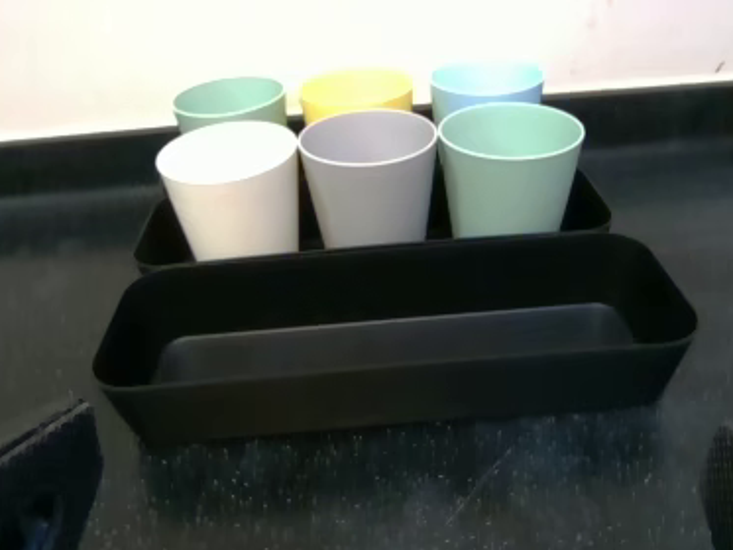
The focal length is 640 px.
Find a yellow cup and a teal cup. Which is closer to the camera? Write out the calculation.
Yellow cup: pixel (348, 91), depth ≈ 45.7 cm
Teal cup: pixel (519, 191), depth ≈ 35.4 cm
Compare the depths: 35.4 < 45.7
Closer: teal cup
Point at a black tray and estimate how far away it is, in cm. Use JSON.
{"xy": [509, 327], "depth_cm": 35.8}
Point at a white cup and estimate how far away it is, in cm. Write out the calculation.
Location: (252, 150)
Edges: (169, 196), (296, 183)
Span in pixels = √((296 − 169)² + (196 − 183)²) = 128 px
True span ≈ 7.2 cm
Distance from the camera = focal length × true span ÷ span in pixels = 640 × 7.2 ÷ 128 = 36.0 cm
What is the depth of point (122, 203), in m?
0.531
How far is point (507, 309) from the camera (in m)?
0.369
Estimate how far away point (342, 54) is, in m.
0.529
